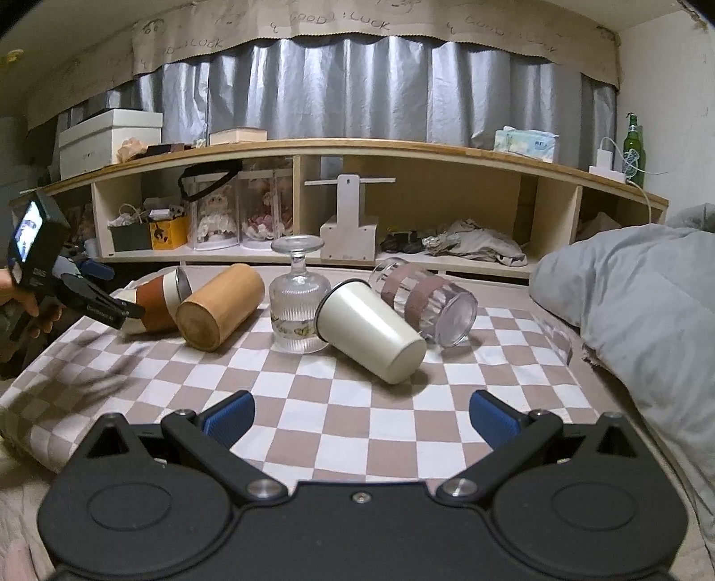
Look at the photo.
1. Which direction, left or right, must x grow across the image so that the cup at (353, 319) gets a larger x than the wooden cylinder at (212, 313)? Format: JSON
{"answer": "right"}
2. To help a person at the camera spot the wooden cylinder at (212, 313), should I tell them it's right or left of the cup at (353, 319)? Format: JSON
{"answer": "left"}
